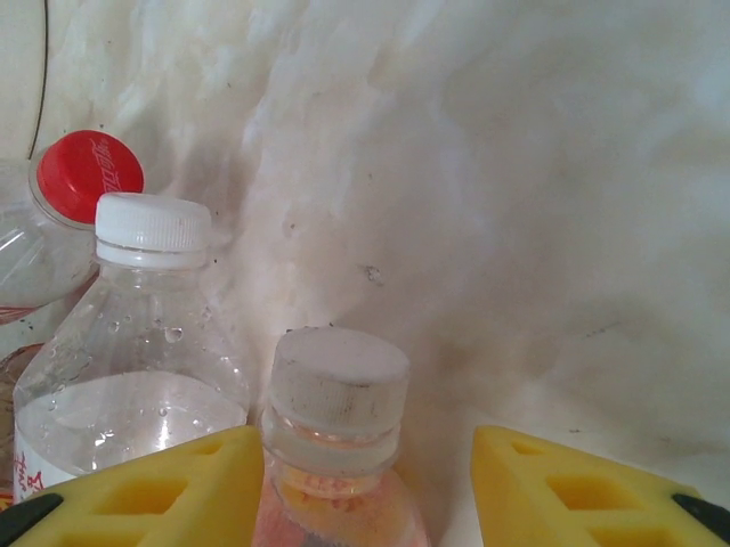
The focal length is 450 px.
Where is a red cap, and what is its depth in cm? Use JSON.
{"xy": [87, 165], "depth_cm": 14.7}
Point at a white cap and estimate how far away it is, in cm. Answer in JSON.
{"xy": [161, 233], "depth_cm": 12.6}
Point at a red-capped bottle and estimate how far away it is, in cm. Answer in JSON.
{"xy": [51, 190], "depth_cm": 14.6}
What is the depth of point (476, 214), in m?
0.114
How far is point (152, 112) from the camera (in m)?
0.189
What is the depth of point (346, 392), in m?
0.087
